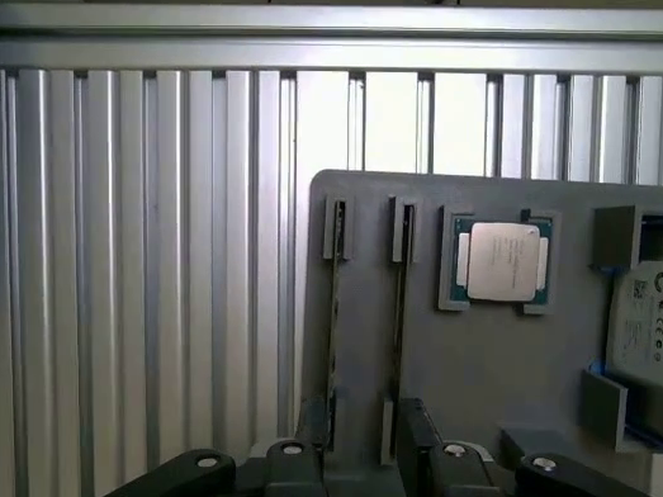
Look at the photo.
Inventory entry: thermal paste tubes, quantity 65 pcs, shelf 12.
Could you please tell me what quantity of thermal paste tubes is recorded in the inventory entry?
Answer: 65 pcs
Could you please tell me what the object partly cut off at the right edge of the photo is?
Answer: It is a hard drive, held by grey corner brackets.
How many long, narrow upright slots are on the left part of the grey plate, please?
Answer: There are two long, narrow slots.
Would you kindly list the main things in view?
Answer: In view are a ribbed metal surface, a grey tray with narrow slots, a processor chip, part of a hard drive and a black gripper.
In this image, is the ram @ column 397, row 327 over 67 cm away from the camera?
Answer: No.
